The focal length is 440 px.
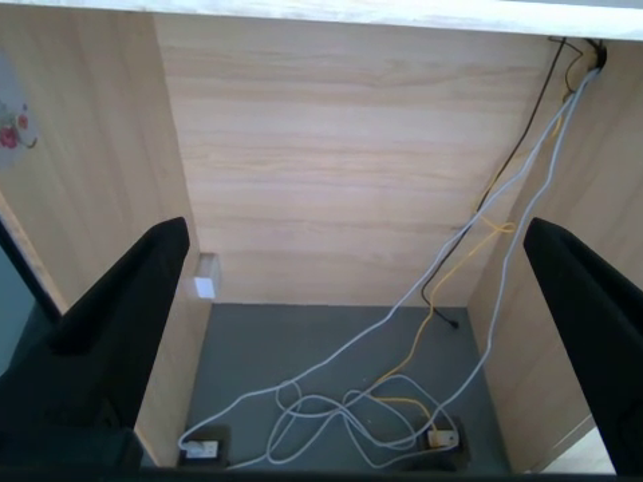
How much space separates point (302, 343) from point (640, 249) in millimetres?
778

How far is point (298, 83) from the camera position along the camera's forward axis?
0.81 metres

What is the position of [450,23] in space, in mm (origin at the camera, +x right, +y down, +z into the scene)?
(78, -131, 268)

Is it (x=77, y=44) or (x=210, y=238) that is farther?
(x=210, y=238)

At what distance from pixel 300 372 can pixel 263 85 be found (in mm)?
687

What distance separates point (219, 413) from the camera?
104.6cm

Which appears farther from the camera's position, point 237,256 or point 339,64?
point 237,256

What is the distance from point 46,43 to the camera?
438 millimetres

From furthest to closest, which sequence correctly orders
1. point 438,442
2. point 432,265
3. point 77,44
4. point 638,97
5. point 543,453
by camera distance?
point 432,265 > point 438,442 > point 543,453 > point 638,97 > point 77,44

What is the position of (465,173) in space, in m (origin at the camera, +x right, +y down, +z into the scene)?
(0.309, -0.143, 0.949)

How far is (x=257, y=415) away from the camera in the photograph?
41.24 inches

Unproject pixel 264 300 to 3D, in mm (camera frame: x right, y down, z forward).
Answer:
(-154, 166, 1224)

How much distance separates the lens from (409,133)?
881mm

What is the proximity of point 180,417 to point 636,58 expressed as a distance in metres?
1.08

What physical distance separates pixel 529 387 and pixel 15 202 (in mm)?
956

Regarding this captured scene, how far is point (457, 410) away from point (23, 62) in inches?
41.74

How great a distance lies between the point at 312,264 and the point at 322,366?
0.26 meters

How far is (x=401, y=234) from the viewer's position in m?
1.07

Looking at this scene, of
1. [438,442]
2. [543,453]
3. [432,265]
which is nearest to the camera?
[543,453]

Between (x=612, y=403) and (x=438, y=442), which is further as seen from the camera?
(x=438, y=442)

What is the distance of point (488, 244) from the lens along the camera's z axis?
108.3cm

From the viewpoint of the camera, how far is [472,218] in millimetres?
1034

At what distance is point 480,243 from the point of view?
1.08 metres
